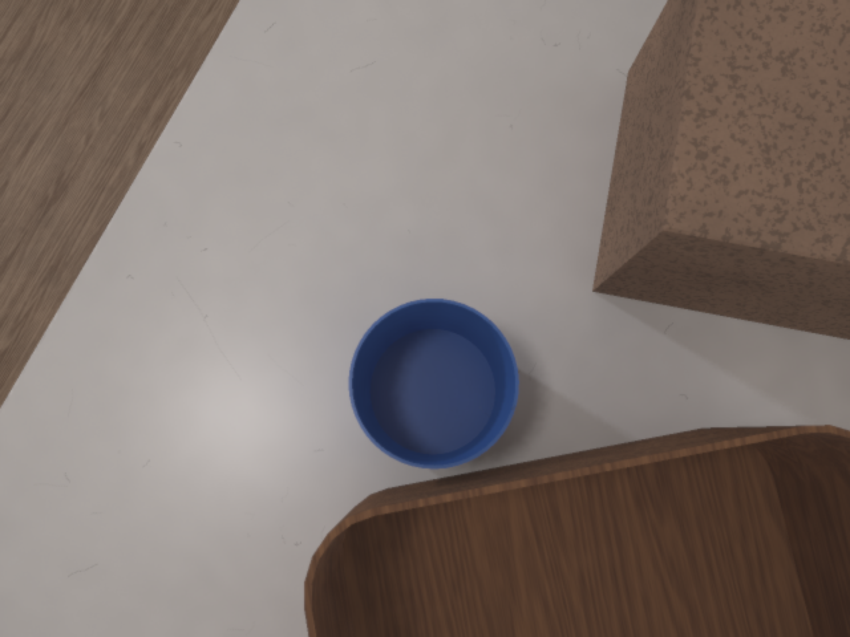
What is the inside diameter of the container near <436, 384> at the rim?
around 5 cm
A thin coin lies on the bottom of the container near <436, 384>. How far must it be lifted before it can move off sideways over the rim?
around 5 cm
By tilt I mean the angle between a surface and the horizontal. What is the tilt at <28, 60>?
around 0 deg
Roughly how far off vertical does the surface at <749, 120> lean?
around 90 deg
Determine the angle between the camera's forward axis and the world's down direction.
around 8 deg
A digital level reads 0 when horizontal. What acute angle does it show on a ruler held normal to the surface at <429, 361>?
around 90 deg
